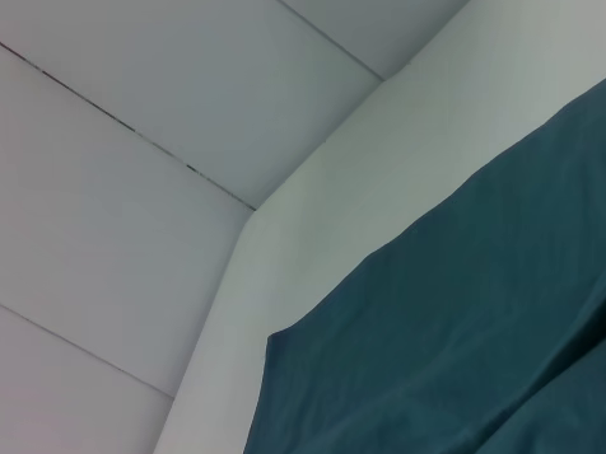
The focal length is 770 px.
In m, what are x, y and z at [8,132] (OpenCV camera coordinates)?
(-0.434, -0.140, 1.161)

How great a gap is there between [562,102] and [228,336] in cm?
59.0

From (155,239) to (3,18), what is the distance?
40.5 centimetres

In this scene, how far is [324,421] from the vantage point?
648 mm

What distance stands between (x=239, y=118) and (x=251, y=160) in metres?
0.082

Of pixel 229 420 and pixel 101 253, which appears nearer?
pixel 229 420

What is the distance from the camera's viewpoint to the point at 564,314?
449 mm

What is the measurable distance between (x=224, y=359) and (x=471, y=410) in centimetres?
56.7

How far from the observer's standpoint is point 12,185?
1124mm

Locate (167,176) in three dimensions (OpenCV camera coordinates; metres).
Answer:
(-0.224, -0.085, 1.285)

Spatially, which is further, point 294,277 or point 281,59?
point 281,59

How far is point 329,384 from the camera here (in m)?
0.681

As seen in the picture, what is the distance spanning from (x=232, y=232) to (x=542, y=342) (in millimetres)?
897

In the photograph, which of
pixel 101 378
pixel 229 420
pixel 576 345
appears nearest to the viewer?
pixel 576 345

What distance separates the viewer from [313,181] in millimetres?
1126

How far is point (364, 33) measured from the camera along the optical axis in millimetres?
1062

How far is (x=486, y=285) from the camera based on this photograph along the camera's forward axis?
0.542m

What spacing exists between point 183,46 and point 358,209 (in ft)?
1.431

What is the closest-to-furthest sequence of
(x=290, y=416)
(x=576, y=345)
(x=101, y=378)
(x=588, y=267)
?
(x=576, y=345), (x=588, y=267), (x=290, y=416), (x=101, y=378)

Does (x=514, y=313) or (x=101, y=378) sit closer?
(x=514, y=313)

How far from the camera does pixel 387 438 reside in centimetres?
54.6

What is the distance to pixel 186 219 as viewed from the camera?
126.8 centimetres

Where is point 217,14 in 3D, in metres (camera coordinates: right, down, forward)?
(-0.122, -0.303, 1.098)
